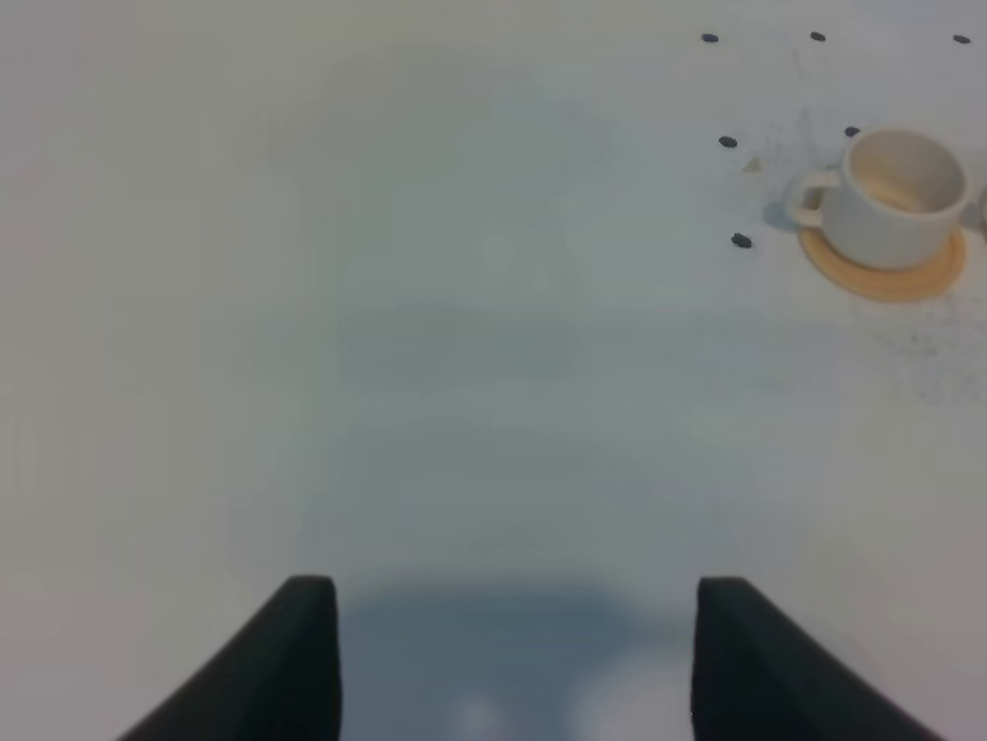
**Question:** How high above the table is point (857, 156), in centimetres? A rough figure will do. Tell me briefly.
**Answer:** Its height is 3 centimetres.

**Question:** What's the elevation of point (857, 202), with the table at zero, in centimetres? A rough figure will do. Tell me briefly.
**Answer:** Its height is 3 centimetres.

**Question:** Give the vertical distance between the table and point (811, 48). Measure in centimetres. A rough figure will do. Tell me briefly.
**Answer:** It's 0 centimetres up.

